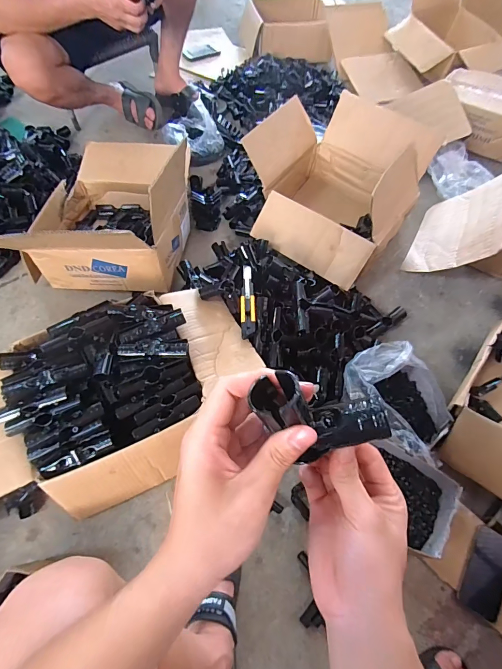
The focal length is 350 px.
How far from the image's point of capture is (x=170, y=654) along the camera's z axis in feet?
1.340

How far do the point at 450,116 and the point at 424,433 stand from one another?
1090mm

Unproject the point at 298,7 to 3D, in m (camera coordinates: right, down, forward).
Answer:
(0.227, -1.560, 1.687)

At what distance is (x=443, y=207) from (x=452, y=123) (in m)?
0.342

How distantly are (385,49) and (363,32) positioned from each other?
0.124 m

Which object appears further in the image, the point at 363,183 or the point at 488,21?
the point at 488,21

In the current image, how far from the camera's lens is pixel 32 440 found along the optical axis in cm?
59.3

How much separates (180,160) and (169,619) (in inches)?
35.76

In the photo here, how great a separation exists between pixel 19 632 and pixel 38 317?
2.550 feet

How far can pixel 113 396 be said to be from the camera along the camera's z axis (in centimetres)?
64.6

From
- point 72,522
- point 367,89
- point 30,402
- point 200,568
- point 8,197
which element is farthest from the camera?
point 367,89

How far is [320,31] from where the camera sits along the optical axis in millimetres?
1571

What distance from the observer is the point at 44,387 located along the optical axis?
616 millimetres

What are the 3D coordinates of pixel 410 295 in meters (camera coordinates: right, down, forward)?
(0.442, -0.109, 0.980)

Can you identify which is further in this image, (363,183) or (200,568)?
(363,183)

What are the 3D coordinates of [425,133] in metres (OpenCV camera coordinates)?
(0.476, -0.550, 0.968)

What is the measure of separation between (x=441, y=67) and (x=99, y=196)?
1.568 metres

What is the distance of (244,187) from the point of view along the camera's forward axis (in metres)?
1.133

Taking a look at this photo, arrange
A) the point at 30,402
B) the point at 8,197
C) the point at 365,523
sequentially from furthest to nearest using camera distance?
the point at 8,197 > the point at 30,402 > the point at 365,523

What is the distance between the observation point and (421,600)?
646 mm

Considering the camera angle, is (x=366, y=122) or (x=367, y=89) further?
(x=367, y=89)

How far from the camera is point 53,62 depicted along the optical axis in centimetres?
99.2

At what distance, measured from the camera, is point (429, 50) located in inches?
61.08
